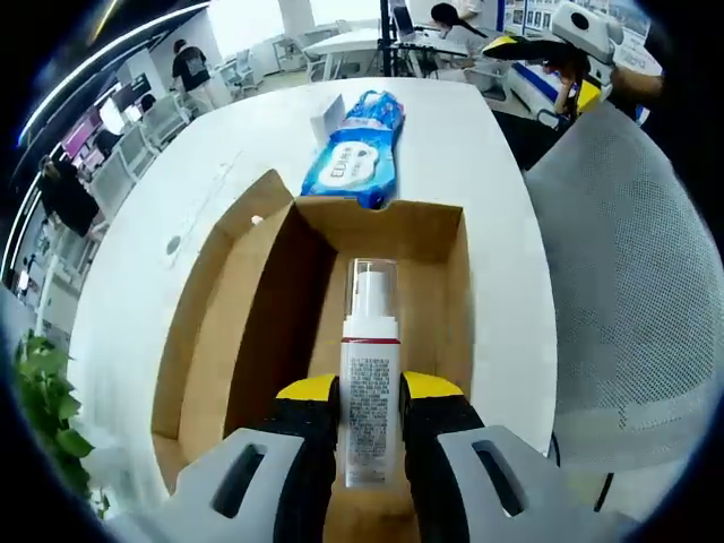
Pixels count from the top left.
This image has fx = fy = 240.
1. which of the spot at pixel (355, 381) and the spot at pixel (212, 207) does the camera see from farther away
The spot at pixel (212, 207)
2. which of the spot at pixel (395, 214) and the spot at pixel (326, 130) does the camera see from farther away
The spot at pixel (326, 130)
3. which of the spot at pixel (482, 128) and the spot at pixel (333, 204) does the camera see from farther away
The spot at pixel (482, 128)
